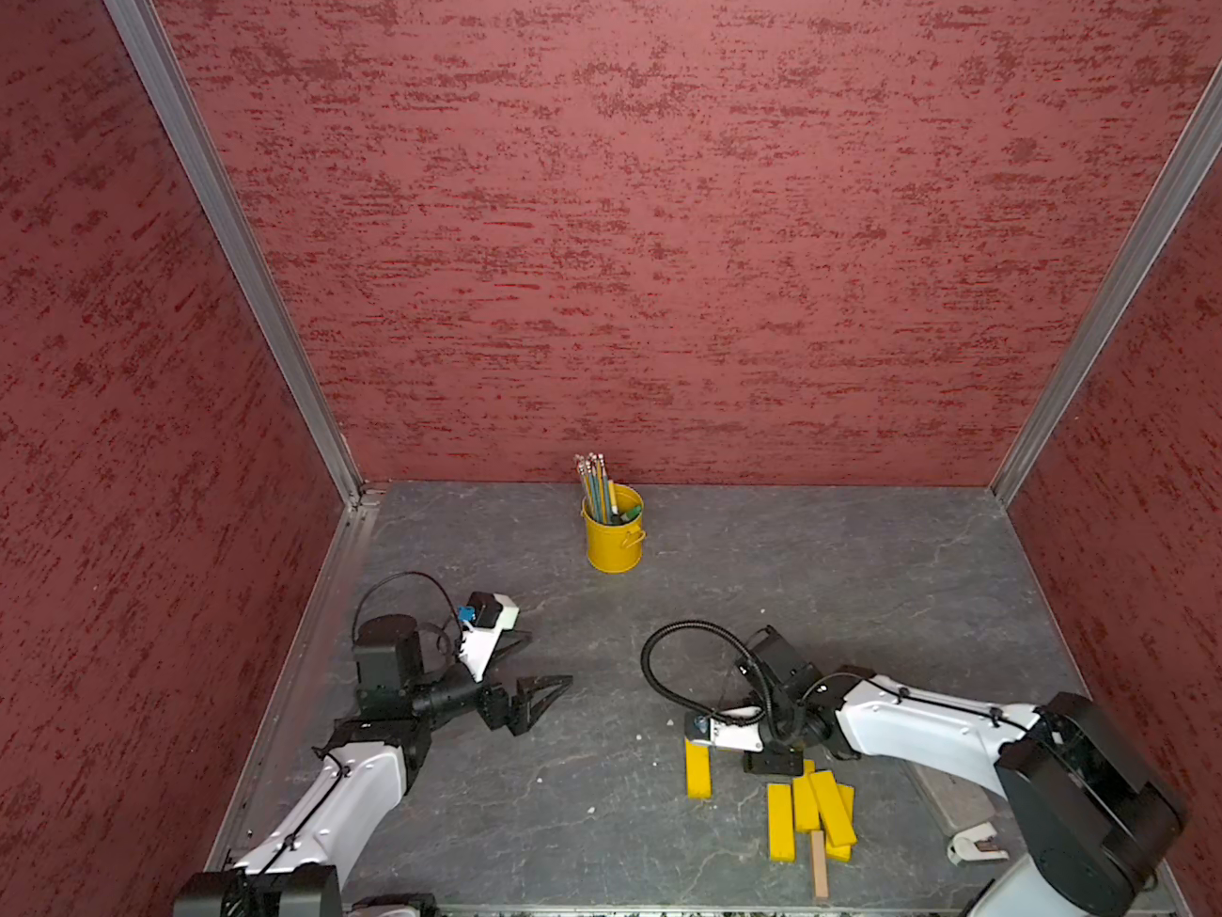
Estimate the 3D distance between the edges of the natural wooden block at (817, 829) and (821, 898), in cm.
7.5
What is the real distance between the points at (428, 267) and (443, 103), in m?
0.210
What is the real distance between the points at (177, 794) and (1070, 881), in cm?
92.0
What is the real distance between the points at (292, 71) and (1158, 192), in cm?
105.3
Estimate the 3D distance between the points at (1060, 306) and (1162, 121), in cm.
24.1
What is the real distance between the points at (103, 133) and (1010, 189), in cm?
103.4
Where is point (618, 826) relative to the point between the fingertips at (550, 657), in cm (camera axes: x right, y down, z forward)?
8.1, 21.7, 3.1
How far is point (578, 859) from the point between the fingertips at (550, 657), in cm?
25.0
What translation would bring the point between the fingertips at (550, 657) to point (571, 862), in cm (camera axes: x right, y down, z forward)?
2.5, 25.1, 0.4
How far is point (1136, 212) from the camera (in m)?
0.890
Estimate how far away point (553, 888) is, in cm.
81.7
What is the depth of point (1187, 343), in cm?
85.8
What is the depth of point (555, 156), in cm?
82.8
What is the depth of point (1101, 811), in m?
0.456
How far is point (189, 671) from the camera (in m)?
0.837
